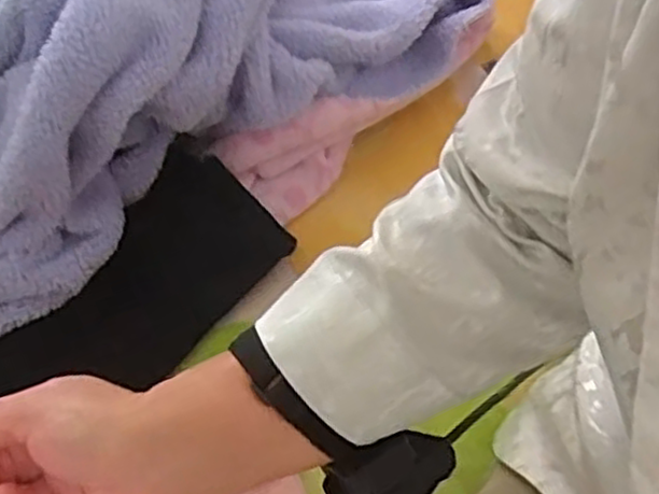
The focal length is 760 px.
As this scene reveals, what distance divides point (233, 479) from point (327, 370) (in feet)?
0.226

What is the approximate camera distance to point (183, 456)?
34.3 cm

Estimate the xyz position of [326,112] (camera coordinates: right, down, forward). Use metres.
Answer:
(-0.003, -0.127, 0.704)

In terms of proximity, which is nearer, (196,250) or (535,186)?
(535,186)

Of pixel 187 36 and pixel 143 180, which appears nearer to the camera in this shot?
pixel 187 36

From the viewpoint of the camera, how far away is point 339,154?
2.378 ft

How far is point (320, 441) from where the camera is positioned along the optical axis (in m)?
0.346

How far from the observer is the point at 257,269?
2.180 ft

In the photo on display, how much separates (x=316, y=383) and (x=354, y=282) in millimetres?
47

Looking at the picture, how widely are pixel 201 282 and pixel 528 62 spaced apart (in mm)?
422

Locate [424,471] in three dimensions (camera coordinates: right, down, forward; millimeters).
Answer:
(42, 101, 366)

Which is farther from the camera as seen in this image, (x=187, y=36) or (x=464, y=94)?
(x=464, y=94)

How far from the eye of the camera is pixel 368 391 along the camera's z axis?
1.116 feet

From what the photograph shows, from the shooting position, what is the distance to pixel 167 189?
2.241ft

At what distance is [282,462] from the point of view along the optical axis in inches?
13.90

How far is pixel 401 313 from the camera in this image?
1.096 ft

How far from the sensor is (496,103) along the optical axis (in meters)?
0.335

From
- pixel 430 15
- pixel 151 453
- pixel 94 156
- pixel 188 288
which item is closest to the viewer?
pixel 151 453

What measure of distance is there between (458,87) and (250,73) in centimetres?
25.3

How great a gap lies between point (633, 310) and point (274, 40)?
0.471 meters

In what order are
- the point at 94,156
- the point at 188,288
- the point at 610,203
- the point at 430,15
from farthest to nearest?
the point at 430,15, the point at 188,288, the point at 94,156, the point at 610,203

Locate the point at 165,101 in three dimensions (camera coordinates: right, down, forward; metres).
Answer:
(-0.135, -0.119, 0.601)

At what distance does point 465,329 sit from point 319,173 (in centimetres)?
39.6
